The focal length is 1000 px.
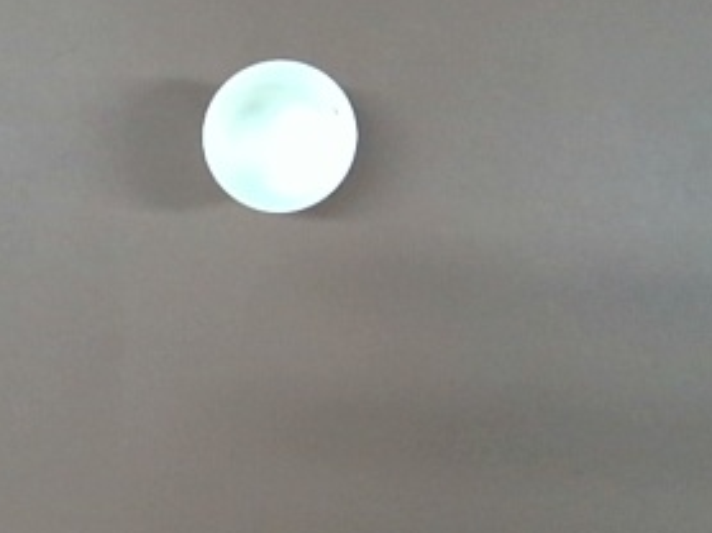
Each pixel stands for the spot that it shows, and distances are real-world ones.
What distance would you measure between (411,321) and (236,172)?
15.6cm

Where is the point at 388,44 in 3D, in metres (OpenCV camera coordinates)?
(0.017, -0.130, 0.594)

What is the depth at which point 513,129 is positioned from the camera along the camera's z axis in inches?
24.04

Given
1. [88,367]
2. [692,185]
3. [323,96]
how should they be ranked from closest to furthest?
[323,96], [88,367], [692,185]

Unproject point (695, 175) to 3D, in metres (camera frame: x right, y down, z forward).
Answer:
(0.200, -0.054, 0.632)

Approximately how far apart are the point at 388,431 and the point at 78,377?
0.619ft

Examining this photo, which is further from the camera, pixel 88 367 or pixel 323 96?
pixel 88 367

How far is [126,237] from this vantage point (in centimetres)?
57.2

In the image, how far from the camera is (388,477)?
23.99 inches

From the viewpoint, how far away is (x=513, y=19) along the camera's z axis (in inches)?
23.87

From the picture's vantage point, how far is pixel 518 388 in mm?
621

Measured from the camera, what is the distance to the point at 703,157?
0.632m

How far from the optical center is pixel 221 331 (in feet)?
1.922

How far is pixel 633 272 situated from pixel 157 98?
304 mm

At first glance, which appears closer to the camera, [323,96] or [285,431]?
[323,96]

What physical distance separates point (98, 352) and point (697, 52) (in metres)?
0.399

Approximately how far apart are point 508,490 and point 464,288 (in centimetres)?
12.7

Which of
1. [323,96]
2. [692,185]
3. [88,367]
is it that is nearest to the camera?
[323,96]

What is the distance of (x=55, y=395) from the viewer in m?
0.570

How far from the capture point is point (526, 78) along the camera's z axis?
0.610 meters

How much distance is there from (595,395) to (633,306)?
5.9 cm

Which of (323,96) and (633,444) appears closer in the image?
(323,96)

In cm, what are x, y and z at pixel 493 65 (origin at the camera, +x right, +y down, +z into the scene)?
(7.9, -11.9, 60.6)
